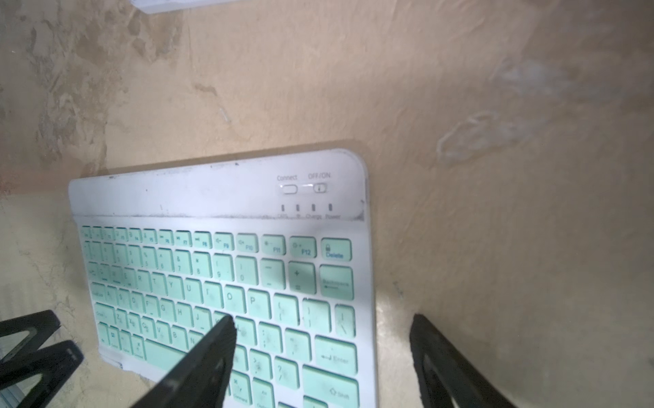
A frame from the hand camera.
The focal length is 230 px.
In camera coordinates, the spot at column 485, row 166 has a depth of 3 inches.
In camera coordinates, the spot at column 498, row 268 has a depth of 3 inches.
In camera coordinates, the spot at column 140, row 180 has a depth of 6 inches.
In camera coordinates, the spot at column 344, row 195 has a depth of 4 inches.
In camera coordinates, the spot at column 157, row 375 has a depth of 7 inches.
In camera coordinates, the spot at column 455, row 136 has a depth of 3 inches.
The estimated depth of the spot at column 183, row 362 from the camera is 3 inches.
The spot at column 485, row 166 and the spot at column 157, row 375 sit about 10 inches from each other.
